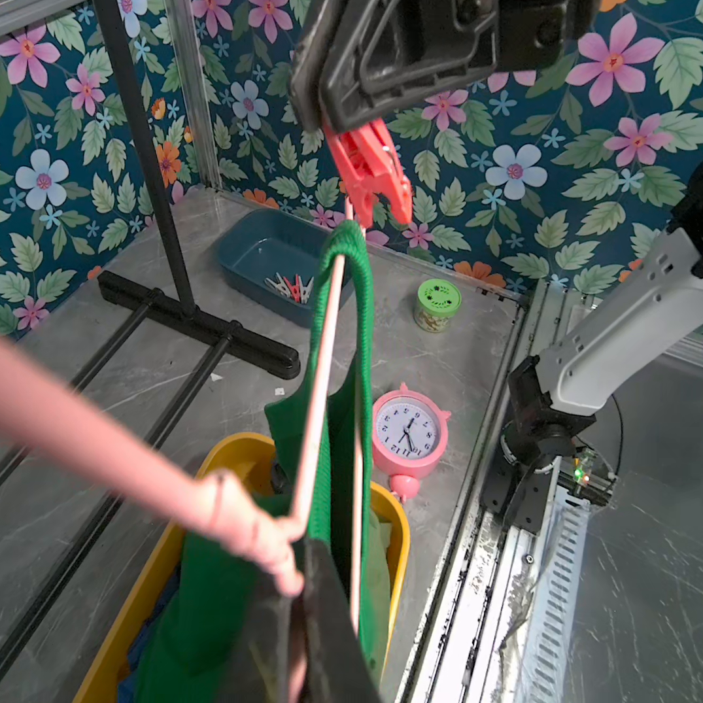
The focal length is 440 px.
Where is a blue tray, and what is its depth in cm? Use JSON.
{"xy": [269, 244], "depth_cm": 86.5}
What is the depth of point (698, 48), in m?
0.492
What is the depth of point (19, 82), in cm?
61.1
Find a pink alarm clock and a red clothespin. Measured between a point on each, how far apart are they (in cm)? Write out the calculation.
Pink alarm clock: at (409, 422), depth ≈ 60.7 cm
Red clothespin: at (365, 155), depth ≈ 14.0 cm
Gap in the image plane ≈ 22.7 cm
Depth gap = 60.7 − 14.0 = 46.7 cm
Straight-line distance = √(gap in the image plane² + depth gap²) = √(22.7² + 46.7²) = 51.9 cm
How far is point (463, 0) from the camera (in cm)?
14.2
